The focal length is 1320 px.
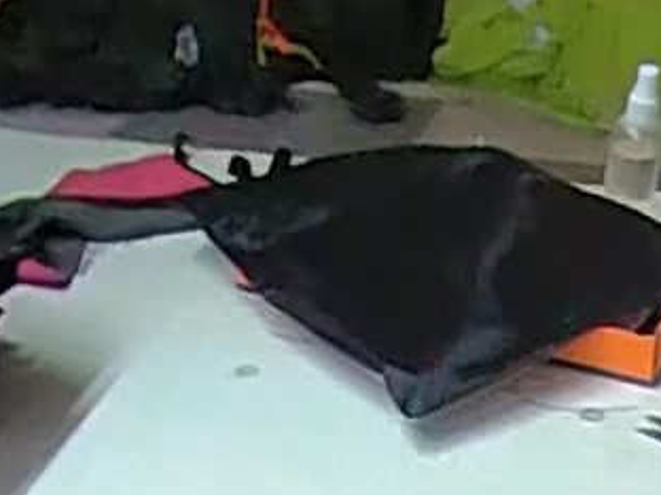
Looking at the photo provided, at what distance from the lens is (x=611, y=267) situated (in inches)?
35.92

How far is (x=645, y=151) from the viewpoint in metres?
0.971

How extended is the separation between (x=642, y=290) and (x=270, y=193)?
30.9cm

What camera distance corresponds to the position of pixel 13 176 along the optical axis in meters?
1.272

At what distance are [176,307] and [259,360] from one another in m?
0.097

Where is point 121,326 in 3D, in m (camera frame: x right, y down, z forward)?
(-0.140, 0.054, 0.906)

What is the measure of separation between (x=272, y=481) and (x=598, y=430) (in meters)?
0.193

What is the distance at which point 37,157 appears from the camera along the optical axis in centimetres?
125.7

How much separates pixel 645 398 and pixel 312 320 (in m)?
0.213

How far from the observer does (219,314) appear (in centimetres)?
89.0

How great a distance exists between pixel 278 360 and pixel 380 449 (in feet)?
0.383

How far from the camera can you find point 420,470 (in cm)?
72.6

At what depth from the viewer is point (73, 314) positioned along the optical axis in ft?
3.011

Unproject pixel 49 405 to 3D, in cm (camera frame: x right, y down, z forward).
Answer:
(-17.6, 10.0, 84.7)

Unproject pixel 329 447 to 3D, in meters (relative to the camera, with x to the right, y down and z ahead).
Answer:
(-0.001, 0.114, 0.750)

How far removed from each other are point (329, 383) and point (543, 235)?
0.230m

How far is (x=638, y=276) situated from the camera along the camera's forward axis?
35.78 inches

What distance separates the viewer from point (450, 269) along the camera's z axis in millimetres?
984
